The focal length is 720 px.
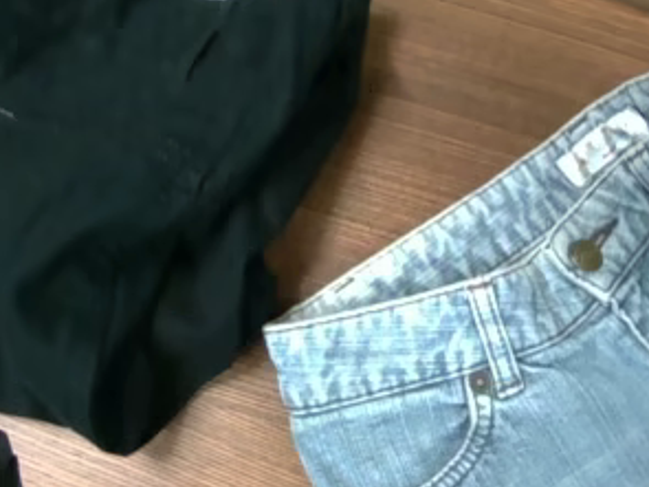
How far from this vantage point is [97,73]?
1.140ft

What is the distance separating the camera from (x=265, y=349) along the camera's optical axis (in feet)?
1.127

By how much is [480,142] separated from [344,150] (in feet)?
0.237

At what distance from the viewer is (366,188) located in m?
0.366

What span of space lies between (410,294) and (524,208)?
0.070 m

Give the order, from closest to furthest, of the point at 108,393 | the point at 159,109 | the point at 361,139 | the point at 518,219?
the point at 108,393 → the point at 159,109 → the point at 518,219 → the point at 361,139

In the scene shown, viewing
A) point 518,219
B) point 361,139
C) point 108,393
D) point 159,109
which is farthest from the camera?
point 361,139

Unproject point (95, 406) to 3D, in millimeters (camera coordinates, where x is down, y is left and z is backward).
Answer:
(61, 86, -278)

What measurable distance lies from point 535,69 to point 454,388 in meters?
0.181

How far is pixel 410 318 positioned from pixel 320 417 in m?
0.060

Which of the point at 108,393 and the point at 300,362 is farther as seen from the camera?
the point at 300,362

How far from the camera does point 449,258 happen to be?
33.6 centimetres

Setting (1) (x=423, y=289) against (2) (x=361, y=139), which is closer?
(1) (x=423, y=289)

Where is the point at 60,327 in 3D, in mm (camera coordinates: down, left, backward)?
(31, 99, -277)

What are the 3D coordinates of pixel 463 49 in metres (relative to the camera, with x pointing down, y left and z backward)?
(-0.107, -0.077, -0.388)

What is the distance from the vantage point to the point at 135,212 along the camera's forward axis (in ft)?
0.943

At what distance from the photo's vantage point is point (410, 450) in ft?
1.073

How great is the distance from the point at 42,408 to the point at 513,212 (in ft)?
0.735

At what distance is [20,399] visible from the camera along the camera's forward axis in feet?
0.977

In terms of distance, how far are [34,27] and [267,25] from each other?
0.121m

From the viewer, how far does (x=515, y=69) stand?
384 mm

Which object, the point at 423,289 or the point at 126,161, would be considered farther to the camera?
the point at 423,289

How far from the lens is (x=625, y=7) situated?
0.394 m
